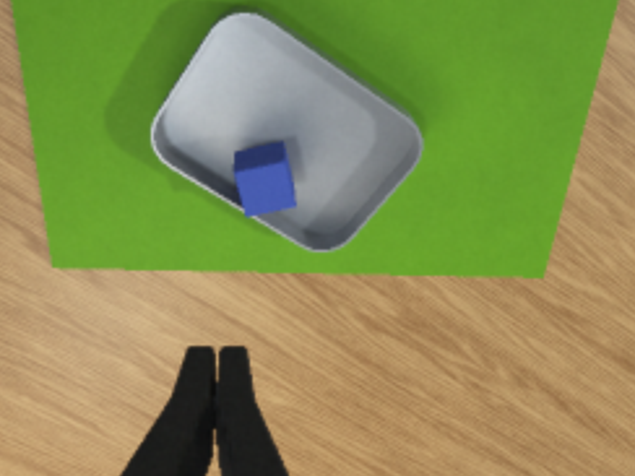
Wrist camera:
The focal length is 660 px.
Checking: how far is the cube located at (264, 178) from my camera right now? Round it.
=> Maybe 44 cm.
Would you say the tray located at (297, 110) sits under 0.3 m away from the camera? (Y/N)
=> N
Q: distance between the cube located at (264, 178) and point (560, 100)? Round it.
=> It comes to 21 cm.
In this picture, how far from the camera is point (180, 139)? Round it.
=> About 46 cm.
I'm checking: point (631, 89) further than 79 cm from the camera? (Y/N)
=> N
